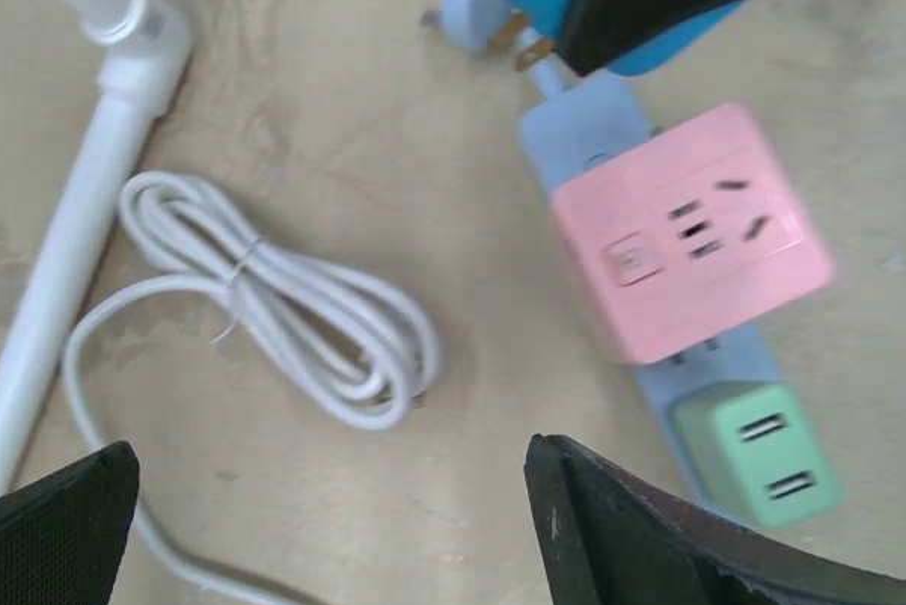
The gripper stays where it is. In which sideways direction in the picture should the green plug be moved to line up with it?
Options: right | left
left
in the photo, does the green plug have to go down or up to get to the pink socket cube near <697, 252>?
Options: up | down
up
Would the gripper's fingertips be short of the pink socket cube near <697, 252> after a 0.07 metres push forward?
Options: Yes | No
No
